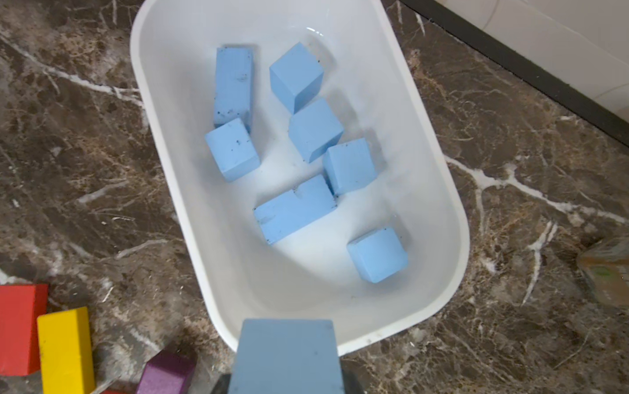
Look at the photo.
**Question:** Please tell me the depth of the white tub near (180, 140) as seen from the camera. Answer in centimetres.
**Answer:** 20.1 cm.

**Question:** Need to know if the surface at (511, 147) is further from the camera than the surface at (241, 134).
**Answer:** Yes.

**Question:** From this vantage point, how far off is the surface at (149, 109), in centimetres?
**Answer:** 17.7 cm.

